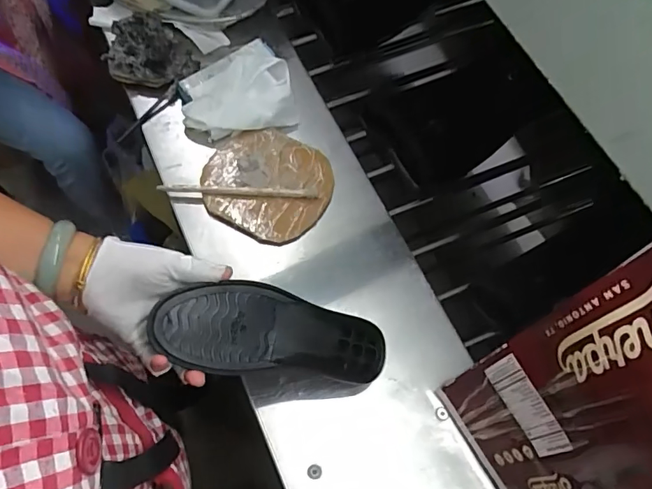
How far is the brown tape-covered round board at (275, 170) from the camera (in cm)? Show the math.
Edges: (210, 157), (323, 214)
Real size ~ 15.8 cm
Apparent size = sqrt((323 - 210)**2 + (214 - 157)**2) = 127 px
Focal length ~ 480 px
Distance from the camera = focal length * real size / apparent size = 480 * 15.8 / 127 = 59.7 cm
